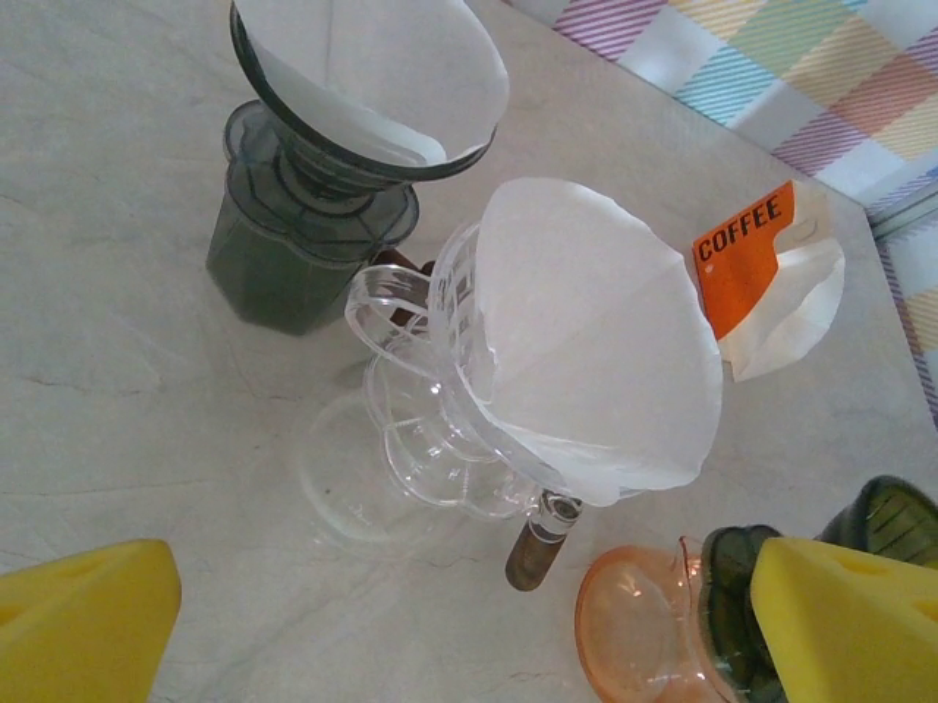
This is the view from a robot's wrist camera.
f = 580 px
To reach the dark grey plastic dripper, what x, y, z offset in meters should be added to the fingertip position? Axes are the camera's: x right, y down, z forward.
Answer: (-0.074, -0.096, 0.167)
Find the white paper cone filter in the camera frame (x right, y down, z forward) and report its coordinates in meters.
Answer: (0.049, -0.005, 0.200)
